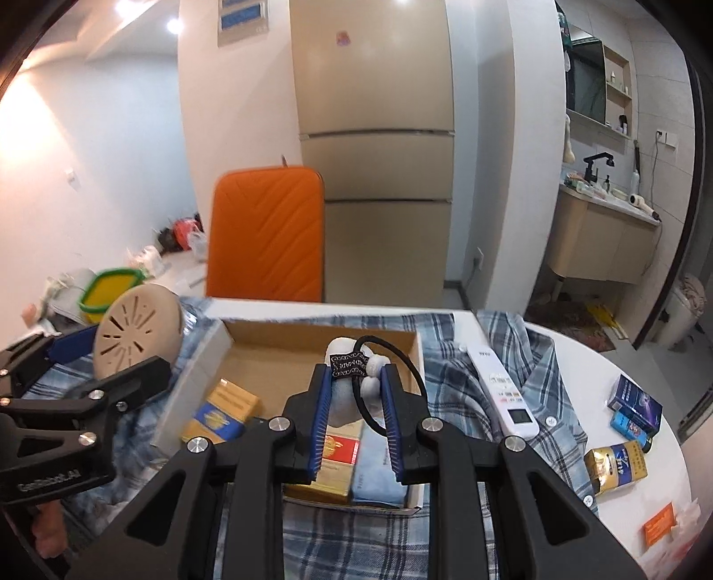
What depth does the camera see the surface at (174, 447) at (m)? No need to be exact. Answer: 0.20 m.
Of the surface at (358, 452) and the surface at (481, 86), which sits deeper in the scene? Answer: The surface at (481, 86).
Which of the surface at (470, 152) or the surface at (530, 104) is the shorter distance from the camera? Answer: The surface at (530, 104).
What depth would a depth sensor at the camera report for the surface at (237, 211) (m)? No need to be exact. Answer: 0.57 m.
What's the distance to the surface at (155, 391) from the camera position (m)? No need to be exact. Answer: 0.11 m.
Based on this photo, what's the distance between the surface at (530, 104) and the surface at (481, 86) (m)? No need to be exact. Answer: 0.41 m.
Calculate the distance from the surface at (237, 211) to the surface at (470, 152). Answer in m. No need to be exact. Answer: 1.20 m.
